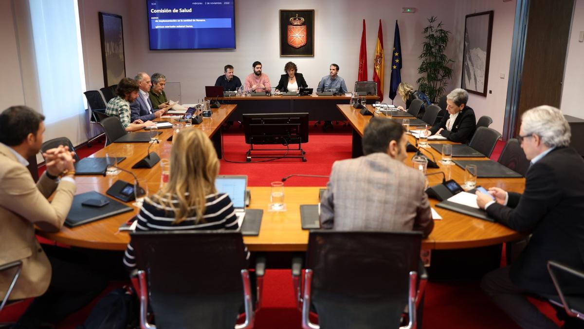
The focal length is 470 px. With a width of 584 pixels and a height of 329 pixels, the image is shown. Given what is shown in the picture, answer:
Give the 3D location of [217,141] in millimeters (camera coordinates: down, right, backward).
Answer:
(-330, -1047, -6613)

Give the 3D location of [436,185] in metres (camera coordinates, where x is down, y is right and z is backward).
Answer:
(0.12, 0.86, -2.79)

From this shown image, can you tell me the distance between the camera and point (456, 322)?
9.11 feet

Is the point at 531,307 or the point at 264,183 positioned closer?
the point at 531,307

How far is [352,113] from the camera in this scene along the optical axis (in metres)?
6.65

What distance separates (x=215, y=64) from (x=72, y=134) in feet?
13.1

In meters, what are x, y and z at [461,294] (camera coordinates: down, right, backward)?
(0.85, 1.11, -3.08)

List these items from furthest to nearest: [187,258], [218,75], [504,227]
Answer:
[218,75] > [504,227] > [187,258]

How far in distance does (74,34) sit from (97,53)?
71cm

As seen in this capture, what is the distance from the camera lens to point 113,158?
360cm

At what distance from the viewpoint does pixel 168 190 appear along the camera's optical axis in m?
1.92

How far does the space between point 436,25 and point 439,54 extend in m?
0.71

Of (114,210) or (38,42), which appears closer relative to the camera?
(114,210)

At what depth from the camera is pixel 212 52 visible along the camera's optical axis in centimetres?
1029

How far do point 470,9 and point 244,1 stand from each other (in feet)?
15.3

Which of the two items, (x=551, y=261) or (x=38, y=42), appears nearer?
(x=551, y=261)

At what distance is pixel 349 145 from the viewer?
7.71 metres

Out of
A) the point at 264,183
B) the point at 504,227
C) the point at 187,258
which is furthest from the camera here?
the point at 264,183

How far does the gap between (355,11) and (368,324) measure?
9.13 metres

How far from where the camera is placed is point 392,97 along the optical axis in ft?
34.4

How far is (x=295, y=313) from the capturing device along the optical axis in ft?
9.38

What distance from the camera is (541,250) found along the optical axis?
2184mm

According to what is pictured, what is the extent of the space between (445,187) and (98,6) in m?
7.53
